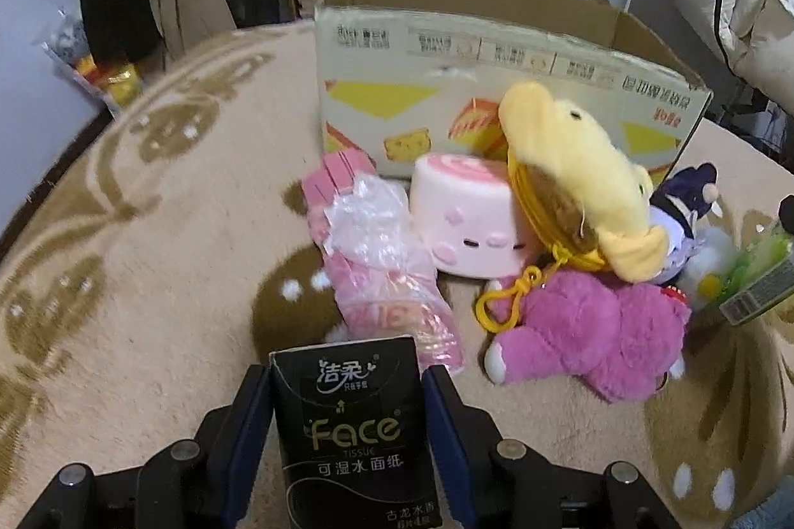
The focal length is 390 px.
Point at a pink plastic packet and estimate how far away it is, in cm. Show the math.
Location: (384, 271)
Edge pixels: (336, 300), (432, 264)
Apparent span = √((432 − 336)² + (300 − 264)²) = 103 px
Physical span ≈ 5.1 cm
Distance from the camera = focal length × physical span / apparent span = 390 × 5.1 / 103 = 19.3 cm
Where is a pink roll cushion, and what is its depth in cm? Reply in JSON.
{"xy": [466, 216], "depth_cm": 18.1}
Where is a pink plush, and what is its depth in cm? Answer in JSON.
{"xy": [595, 336], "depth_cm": 15.8}
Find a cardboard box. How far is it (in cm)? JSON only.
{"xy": [480, 49], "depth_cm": 16.3}
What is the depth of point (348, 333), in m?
0.20
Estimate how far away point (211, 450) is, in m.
0.08
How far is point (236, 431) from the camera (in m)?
0.08
